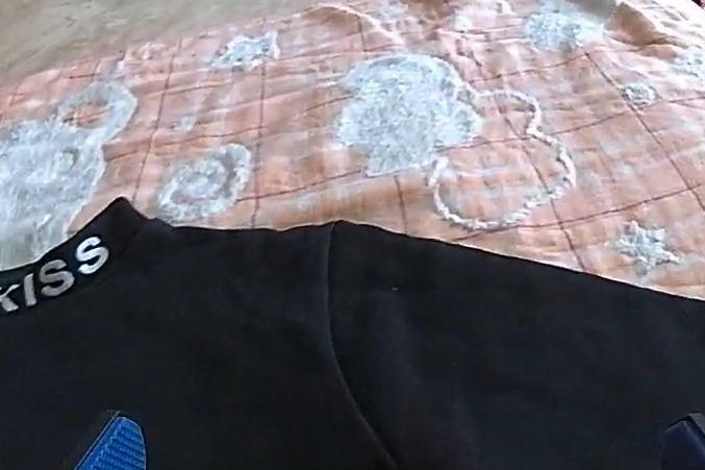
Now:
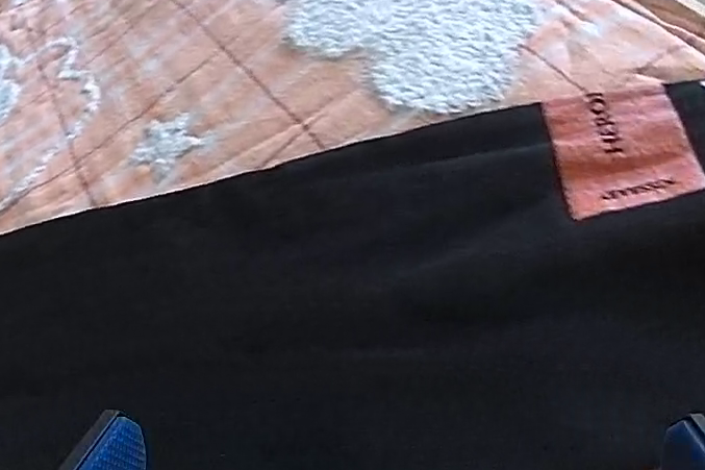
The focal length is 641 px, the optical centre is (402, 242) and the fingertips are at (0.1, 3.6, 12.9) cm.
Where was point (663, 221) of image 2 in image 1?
out of view
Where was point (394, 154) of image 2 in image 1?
out of view
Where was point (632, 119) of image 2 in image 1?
out of view
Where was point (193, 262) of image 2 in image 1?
[678, 353]
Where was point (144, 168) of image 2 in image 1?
[627, 258]
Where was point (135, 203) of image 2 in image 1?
[629, 286]
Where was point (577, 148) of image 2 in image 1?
out of view
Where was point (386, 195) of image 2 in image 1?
out of view
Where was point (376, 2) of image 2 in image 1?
out of view
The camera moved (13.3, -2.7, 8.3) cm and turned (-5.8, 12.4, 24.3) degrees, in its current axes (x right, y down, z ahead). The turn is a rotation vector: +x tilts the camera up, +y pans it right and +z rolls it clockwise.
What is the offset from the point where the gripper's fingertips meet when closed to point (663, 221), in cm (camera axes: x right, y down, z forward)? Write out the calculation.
Match in image 1: out of view, so can't triangulate
Depth by eye: about 15.9 cm
Right of the camera: about 6.9 cm
Down from the camera: about -0.6 cm
From the fingertips = (right, down, depth) - fingertips = (6.9, -0.6, 15.9) - (0.1, 3.6, 12.9) = (6.8, -4.2, 3.0) cm
Between the fingers? no
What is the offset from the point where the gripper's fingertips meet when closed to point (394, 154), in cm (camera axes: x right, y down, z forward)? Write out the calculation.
Match in image 1: out of view, so can't triangulate
Depth by eye: about 20.1 cm
Right of the camera = (x - centre x) * depth / focal length = (394 - 402) * 20.1 / 641 = -0.3 cm
Down from the camera = (y - centre y) * depth / focal length = (154 - 242) * 20.1 / 641 = -2.8 cm
From the fingertips = (right, down, depth) - fingertips = (-0.3, -2.8, 20.1) - (0.1, 3.6, 12.9) = (-0.4, -6.4, 7.2) cm
Between the fingers? no
